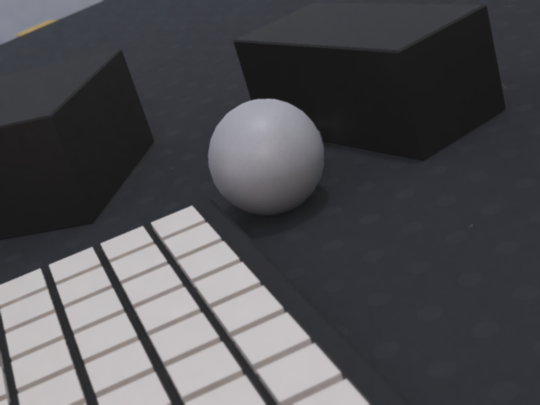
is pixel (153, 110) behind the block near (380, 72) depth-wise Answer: yep
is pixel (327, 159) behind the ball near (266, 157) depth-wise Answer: yep
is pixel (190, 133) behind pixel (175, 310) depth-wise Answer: yep
